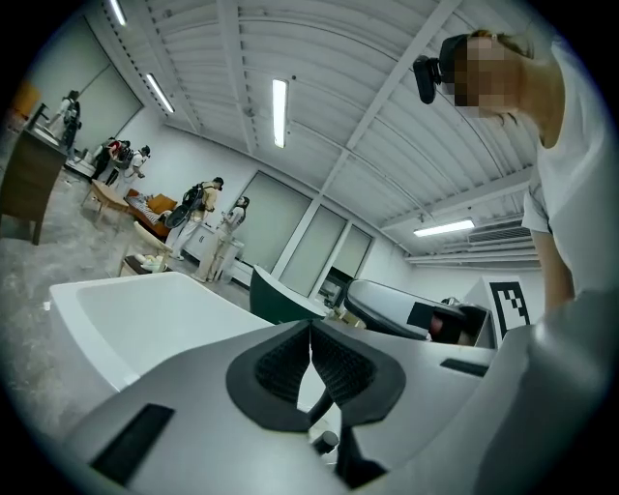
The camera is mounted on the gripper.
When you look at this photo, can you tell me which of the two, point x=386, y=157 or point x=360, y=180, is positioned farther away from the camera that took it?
point x=360, y=180

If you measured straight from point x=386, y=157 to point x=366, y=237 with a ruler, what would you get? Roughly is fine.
7 feet

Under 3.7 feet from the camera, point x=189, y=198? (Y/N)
N

